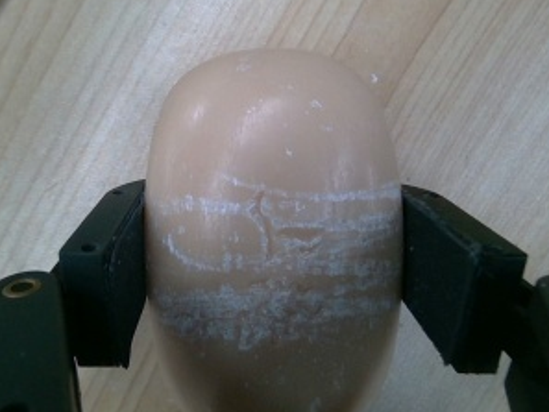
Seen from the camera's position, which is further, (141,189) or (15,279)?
(141,189)

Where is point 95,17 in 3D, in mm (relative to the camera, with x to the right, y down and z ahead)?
(-49, -51, 104)

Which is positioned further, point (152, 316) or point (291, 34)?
point (291, 34)

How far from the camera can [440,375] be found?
12.4cm

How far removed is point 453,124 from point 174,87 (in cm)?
7.9

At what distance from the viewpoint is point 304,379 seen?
0.236ft

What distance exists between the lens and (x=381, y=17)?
11.1cm

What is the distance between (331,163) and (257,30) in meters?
0.057

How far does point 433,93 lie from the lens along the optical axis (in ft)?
0.379

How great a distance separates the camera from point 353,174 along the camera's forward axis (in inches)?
2.83

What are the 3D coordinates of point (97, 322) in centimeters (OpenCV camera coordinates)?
(-2.9, 1.9, 6.3)

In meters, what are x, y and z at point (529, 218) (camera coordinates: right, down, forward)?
(0.072, 0.004, 0.122)

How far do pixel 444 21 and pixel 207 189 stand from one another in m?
0.087

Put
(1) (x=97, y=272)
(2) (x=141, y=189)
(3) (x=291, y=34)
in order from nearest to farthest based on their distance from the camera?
(1) (x=97, y=272) → (2) (x=141, y=189) → (3) (x=291, y=34)

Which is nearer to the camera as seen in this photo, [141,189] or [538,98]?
[141,189]

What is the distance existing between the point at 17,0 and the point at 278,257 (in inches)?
3.97

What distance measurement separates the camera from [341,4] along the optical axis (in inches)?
4.32

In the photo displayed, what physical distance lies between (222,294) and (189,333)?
1.0cm

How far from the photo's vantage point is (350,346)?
0.074 m

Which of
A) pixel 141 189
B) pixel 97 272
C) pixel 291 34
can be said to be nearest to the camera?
pixel 97 272

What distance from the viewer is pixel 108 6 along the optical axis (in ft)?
0.340

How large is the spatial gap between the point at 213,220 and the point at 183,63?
0.194 feet

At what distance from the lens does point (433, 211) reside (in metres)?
0.078
